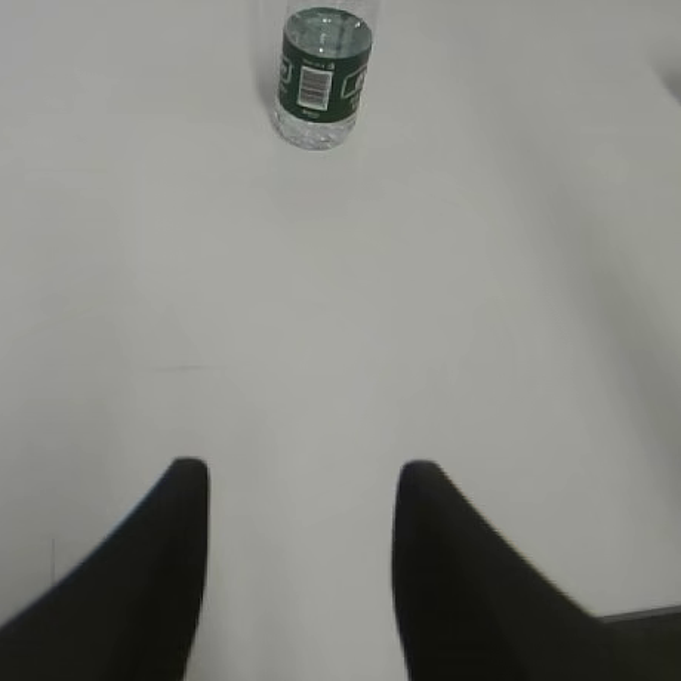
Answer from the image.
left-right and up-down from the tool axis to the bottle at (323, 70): 1.3 centimetres right; 4.2 centimetres up
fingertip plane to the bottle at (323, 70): 40.9 centimetres
